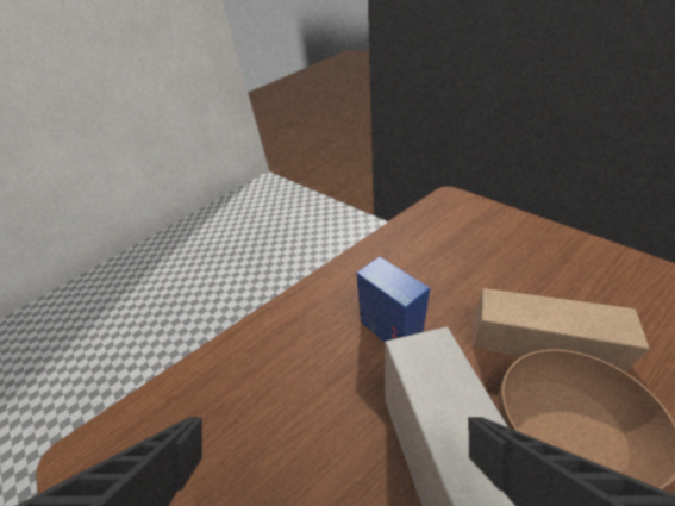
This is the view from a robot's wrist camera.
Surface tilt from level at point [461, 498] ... 0°
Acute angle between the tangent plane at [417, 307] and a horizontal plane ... 90°
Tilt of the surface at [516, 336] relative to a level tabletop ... 90°
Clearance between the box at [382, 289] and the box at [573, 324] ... 4.1 centimetres
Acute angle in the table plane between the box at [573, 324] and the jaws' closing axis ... 21°
